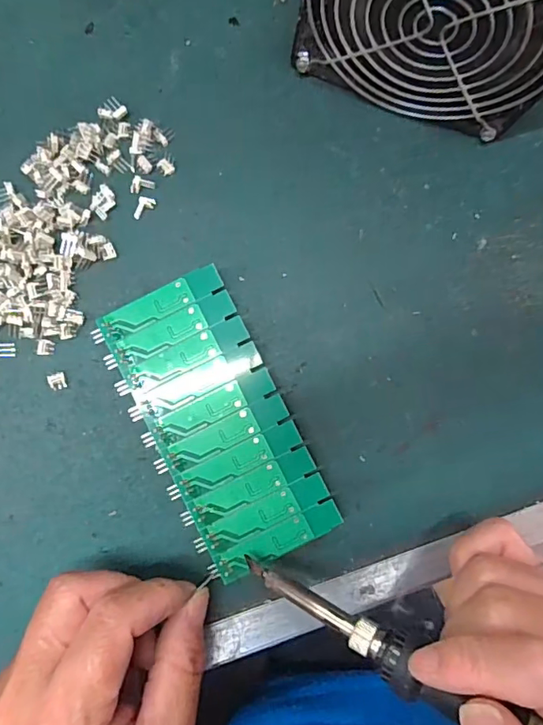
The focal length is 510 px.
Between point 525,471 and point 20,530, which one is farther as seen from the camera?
point 525,471

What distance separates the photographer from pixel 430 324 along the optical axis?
0.875ft

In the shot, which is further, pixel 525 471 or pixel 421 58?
pixel 525 471

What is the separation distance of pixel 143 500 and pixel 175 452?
2.9 centimetres

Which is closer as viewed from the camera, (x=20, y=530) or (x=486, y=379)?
(x=20, y=530)

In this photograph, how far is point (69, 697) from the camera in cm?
17.3

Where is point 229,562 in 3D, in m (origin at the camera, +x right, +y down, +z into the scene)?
(-0.020, 0.095, 0.239)

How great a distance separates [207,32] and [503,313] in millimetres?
218

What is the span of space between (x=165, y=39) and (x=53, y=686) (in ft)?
0.981

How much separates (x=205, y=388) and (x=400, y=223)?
0.135 m

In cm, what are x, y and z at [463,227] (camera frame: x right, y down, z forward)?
(10.3, -7.3, 27.2)

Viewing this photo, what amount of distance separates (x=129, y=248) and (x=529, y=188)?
0.711ft

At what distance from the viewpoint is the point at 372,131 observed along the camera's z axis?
271 millimetres

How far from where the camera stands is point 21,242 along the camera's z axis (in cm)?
24.2

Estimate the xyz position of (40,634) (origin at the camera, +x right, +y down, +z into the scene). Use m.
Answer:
(-0.087, 0.102, 0.189)

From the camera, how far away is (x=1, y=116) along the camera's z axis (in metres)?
0.254

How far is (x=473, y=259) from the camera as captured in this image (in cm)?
27.1

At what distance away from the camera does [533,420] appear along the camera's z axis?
26.7cm

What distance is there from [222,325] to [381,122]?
142 millimetres

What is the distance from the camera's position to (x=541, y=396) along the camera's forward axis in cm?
26.8

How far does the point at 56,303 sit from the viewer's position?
243 millimetres
